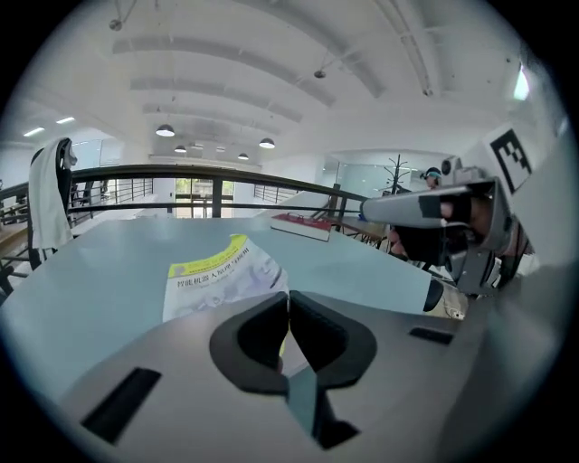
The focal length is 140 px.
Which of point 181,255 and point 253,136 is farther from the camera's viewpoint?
point 253,136

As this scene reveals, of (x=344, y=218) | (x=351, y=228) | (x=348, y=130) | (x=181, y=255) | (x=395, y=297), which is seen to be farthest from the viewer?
(x=348, y=130)

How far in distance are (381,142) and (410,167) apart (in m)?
1.029

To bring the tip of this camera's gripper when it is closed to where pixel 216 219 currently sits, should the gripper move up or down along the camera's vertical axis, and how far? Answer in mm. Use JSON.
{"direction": "up", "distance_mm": 99}

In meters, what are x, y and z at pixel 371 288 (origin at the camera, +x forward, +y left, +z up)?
(0.300, -0.210, -0.152)

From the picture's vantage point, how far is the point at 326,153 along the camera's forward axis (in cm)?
327.6

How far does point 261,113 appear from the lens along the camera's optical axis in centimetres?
343.8

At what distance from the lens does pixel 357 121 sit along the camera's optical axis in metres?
2.449

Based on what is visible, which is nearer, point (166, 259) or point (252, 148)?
point (166, 259)

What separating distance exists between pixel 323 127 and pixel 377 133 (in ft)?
5.056

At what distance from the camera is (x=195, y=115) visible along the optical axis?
300.7cm

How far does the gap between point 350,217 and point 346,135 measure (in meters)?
2.461

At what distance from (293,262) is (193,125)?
225.70 inches

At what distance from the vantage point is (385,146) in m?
2.115

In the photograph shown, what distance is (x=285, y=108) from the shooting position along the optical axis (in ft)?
10.501

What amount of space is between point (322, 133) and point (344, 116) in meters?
0.738

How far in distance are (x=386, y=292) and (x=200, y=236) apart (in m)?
0.597

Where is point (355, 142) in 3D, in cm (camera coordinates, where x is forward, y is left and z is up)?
(260.9, -149.6, 192.7)

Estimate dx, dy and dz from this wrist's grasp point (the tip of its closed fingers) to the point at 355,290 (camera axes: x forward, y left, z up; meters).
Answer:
(0.178, -0.151, -0.095)

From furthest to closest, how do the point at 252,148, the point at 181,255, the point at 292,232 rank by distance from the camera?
the point at 252,148 → the point at 292,232 → the point at 181,255

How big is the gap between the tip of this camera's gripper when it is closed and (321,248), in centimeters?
40.9

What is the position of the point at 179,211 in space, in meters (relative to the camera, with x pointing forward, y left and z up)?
(4.668, 4.398, 0.680)

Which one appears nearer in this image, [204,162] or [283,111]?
[283,111]

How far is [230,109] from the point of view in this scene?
3.202 meters

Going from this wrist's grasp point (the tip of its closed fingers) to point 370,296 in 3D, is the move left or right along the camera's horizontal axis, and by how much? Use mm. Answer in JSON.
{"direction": "right", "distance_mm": 182}

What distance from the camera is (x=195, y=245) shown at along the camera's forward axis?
0.373 meters

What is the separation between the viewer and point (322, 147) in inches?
130.46
